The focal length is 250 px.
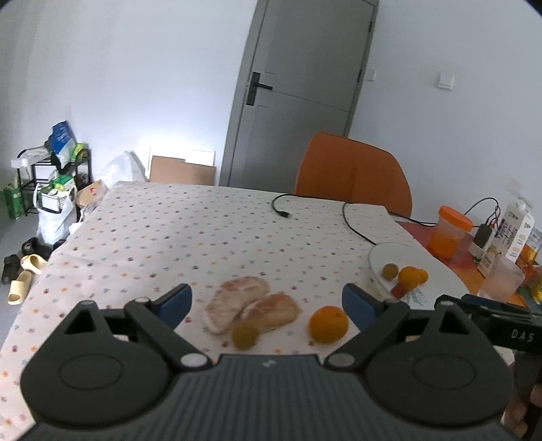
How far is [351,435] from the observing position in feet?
0.111

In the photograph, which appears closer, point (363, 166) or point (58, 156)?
point (363, 166)

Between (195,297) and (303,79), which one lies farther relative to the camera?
(303,79)

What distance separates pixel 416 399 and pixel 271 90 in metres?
1.762

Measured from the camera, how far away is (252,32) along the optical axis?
4.215ft

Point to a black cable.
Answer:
(351, 227)

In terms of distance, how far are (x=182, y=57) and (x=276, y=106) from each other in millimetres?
734

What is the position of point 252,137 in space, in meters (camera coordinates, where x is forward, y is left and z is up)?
(1.665, 0.119, 0.609)

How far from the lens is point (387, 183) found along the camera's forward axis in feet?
2.818

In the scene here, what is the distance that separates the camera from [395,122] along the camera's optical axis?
1280 millimetres

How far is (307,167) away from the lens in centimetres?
75.0

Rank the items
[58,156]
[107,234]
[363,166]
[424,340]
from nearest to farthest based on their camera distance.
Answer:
[424,340] → [107,234] → [363,166] → [58,156]

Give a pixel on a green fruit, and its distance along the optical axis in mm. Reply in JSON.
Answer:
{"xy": [244, 335], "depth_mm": 221}

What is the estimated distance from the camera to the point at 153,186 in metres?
0.505

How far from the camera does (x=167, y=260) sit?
0.313 meters

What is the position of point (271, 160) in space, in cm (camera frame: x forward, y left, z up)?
(176.7, -1.5, 47.0)

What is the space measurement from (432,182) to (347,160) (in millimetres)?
559

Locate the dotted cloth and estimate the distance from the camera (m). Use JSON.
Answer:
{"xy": [189, 230], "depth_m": 0.385}

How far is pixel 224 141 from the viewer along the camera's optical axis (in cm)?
164.8

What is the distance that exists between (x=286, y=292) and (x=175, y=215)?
0.236 m
